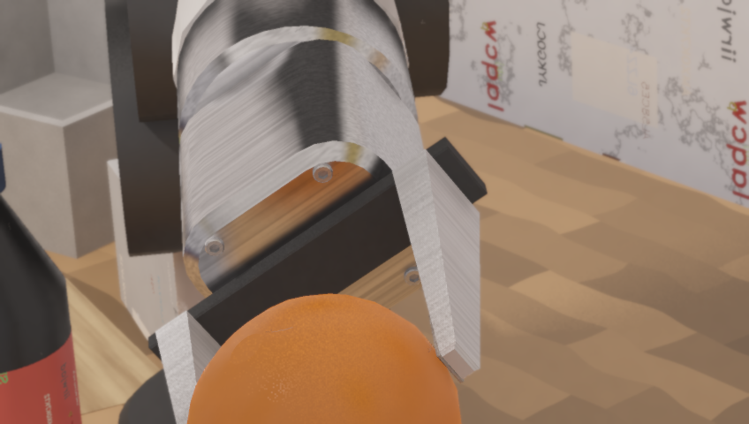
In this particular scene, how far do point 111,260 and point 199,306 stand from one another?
1.515ft

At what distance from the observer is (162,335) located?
0.648 metres

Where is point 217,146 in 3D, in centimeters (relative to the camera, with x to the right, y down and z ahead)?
(-4.1, -1.7, 67.1)

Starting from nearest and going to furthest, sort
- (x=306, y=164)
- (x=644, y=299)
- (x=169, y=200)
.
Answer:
(x=306, y=164) < (x=169, y=200) < (x=644, y=299)

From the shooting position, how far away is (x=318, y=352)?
556 millimetres

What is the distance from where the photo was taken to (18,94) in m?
1.311

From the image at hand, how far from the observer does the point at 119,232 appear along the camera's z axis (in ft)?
3.430

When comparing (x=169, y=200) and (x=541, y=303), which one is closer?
(x=169, y=200)

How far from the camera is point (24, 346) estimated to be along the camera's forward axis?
79.0 centimetres

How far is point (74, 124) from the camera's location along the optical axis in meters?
1.095

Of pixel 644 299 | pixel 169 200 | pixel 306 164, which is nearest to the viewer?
pixel 306 164

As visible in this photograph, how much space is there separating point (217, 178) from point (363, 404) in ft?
0.401

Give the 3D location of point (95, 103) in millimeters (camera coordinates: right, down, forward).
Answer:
(-140, -54, 1291)

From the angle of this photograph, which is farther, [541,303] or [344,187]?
[541,303]

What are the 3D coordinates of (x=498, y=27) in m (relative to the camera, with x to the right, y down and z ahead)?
(0.062, -0.093, 1.291)

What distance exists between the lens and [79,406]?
0.823m

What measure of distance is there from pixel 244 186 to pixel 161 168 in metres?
0.170

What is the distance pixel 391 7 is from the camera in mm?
739

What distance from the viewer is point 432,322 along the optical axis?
583 millimetres

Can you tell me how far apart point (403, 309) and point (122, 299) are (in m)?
0.118

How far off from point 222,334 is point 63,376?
0.544 ft

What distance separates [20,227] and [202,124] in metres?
0.133

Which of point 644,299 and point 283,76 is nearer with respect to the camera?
point 283,76
